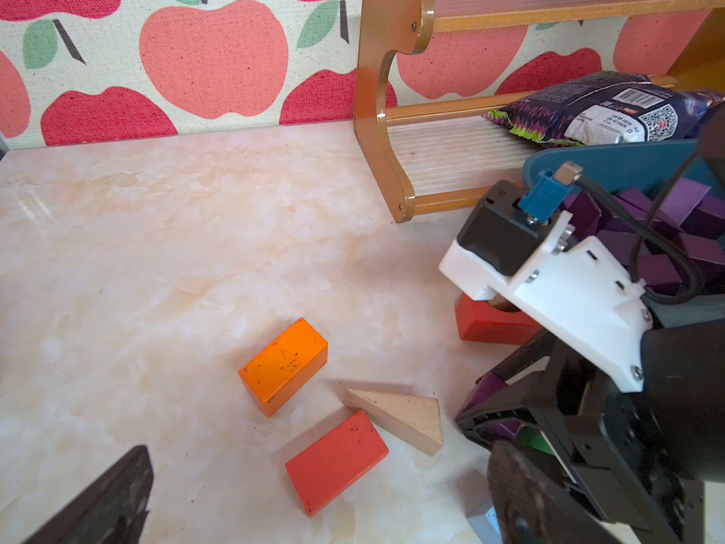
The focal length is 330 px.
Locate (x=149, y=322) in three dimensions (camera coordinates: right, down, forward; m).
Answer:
(-0.181, 0.040, 0.259)

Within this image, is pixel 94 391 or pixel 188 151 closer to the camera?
pixel 94 391

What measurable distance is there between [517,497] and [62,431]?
27.8 centimetres

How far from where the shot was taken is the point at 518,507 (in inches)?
3.46

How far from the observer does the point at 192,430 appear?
0.22m

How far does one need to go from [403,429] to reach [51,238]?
0.38 meters

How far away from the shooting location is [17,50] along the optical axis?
13.37 inches

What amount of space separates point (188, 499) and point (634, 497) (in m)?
0.22

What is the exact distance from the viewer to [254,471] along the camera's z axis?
0.21m

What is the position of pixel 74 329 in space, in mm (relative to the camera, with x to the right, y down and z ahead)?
(-241, 46, 247)

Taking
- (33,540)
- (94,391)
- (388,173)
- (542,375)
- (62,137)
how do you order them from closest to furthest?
1. (33,540)
2. (542,375)
3. (94,391)
4. (388,173)
5. (62,137)

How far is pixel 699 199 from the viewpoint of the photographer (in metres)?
0.34

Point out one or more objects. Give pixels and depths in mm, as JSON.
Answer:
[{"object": "plain wooden wedge", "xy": [399, 417], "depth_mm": 214}, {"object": "orange block", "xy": [283, 365], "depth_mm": 222}, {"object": "red block", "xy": [335, 460], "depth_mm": 205}]

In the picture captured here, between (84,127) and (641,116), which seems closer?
(641,116)

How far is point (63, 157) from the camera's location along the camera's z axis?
0.38 metres

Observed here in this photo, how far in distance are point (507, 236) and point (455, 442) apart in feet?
0.49

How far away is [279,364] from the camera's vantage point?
0.730 ft

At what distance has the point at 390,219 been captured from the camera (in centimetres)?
36.3
